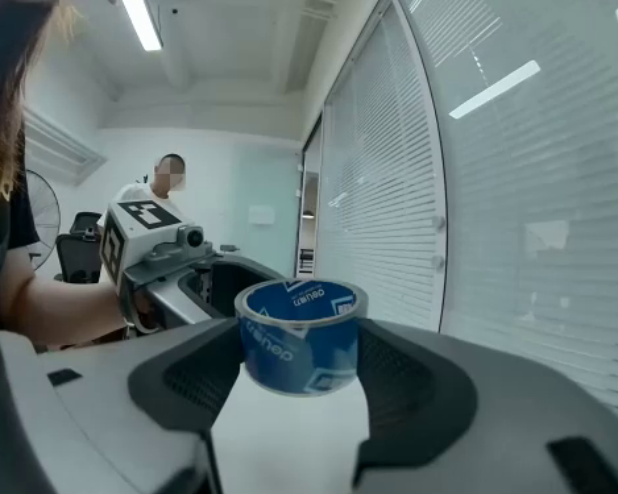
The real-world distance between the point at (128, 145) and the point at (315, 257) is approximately 269.1 centimeters.
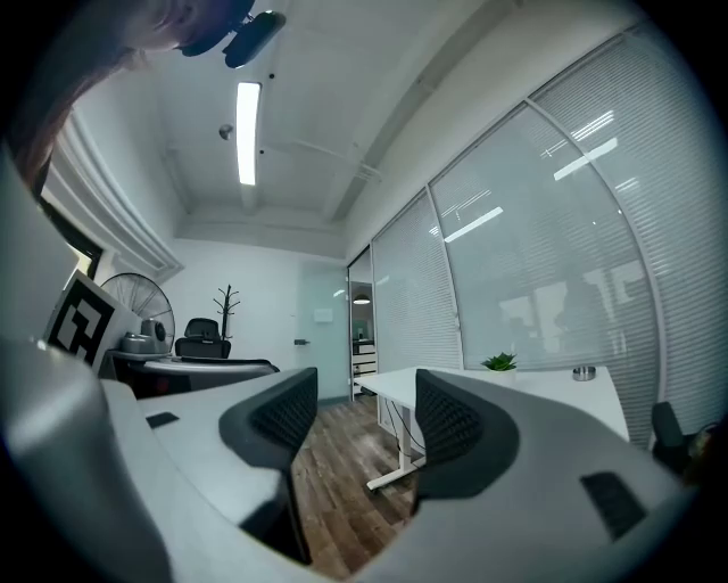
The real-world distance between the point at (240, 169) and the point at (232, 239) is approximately 125.4 centimeters.
